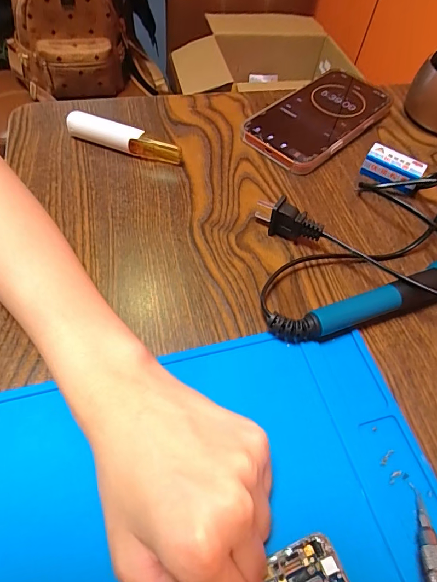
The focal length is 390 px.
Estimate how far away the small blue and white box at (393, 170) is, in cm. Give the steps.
Edge pixels: (367, 152), (422, 177)
Real span across the view ≈ 5.3 cm
Span in the image = √((422 − 367)² + (177 − 152)²) = 60 px
Depth = focal length × real span / span in the image = 390 × 5.3 / 60 = 34.5 cm
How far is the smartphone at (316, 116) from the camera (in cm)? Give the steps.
Edge pixels: (264, 155), (364, 81)
Real span across the view ≈ 12.3 cm
Span in the image = √((364 − 264)² + (155 − 81)²) = 124 px
Depth = focal length × real span / span in the image = 390 × 12.3 / 124 = 38.7 cm
